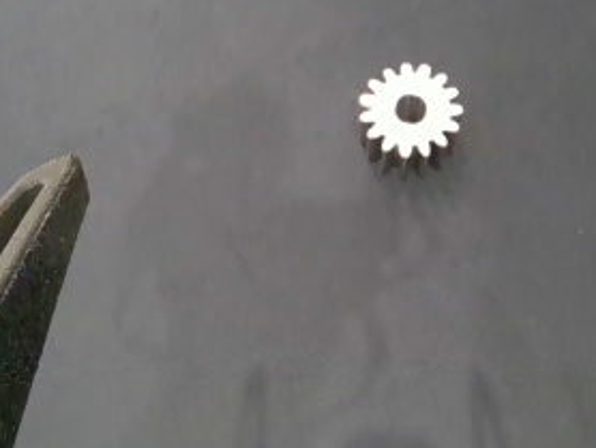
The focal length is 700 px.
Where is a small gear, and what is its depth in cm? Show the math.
Pixel: (412, 112)
Edge pixels: (406, 65), (417, 169)
Span in the image = √((417 − 406)² + (169 − 65)²) = 105 px
Physical span ≈ 5.4 cm
Depth = focal length × physical span ÷ span in the image = 700 × 5.4 ÷ 105 = 36.0 cm
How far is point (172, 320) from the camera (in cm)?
35.3
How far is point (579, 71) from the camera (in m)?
0.376
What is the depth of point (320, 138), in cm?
37.5
